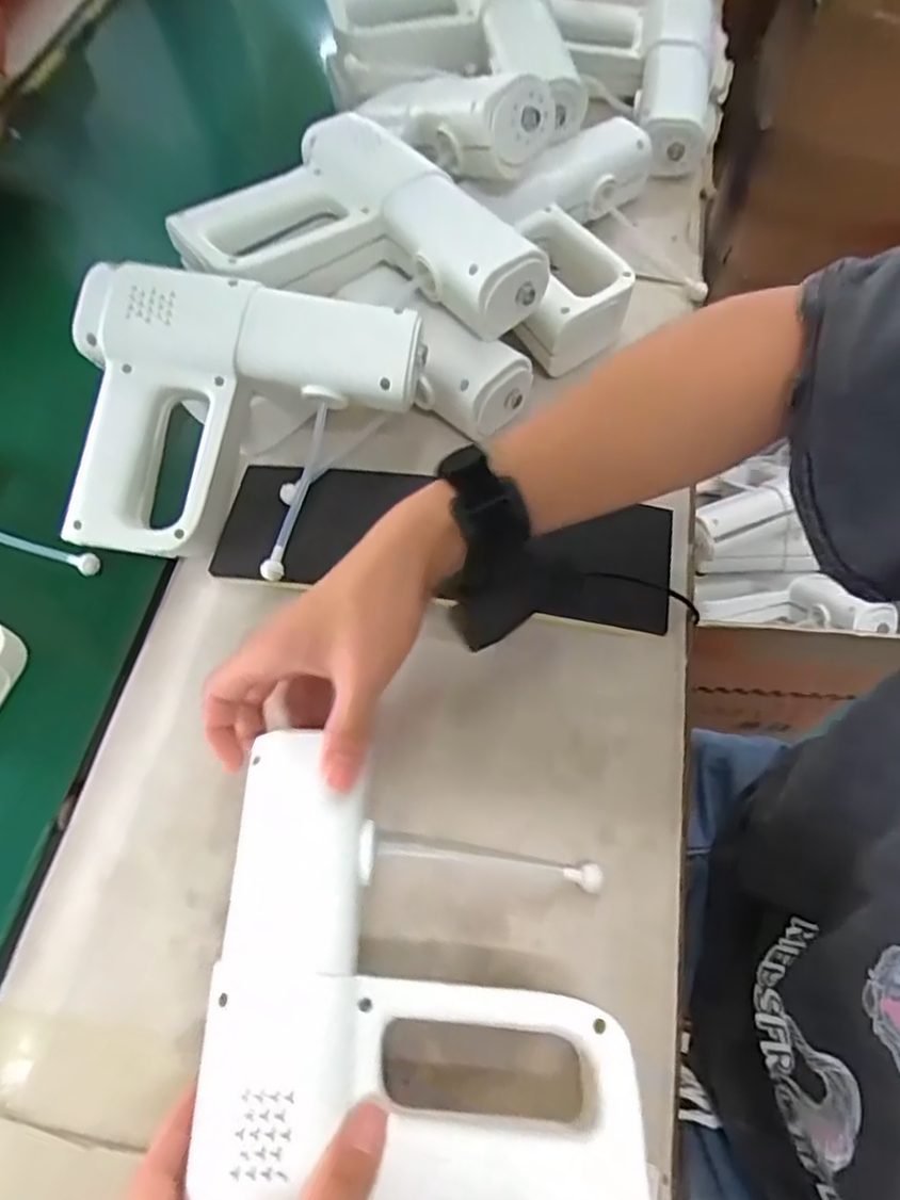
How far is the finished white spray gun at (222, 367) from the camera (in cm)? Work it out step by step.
Edges: (74, 344), (420, 344)
Real span ≈ 22.8 cm
Span in the image = 420 − 74 = 346 px
Focal length ≈ 700 px
Distance from the camera = focal length × real span / span in the image = 700 × 22.8 / 346 = 46.1 cm
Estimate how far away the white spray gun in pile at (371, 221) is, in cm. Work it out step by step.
Edges: (170, 216), (537, 305)
Real span ≈ 25.7 cm
Span in the image = √((537 − 170)² + (305 − 216)²) = 378 px
Distance from the camera = focal length × real span / span in the image = 700 × 25.7 / 378 = 47.6 cm
